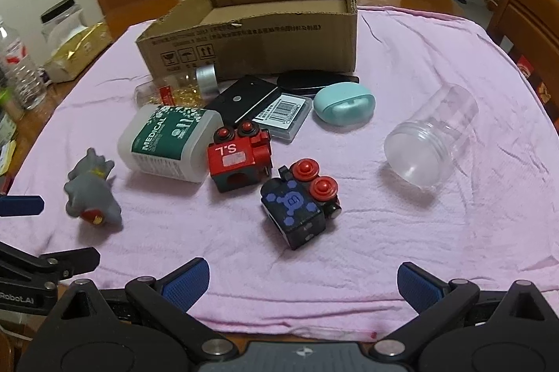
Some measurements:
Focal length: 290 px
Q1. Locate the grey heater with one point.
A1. I can't answer that: there isn't a grey heater in the photo.

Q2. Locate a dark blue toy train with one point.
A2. [300, 202]

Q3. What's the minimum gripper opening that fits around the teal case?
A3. 2.3 inches

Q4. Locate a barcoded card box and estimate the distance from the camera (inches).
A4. [285, 116], 10.2 inches

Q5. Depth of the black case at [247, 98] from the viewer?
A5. 10.3 inches

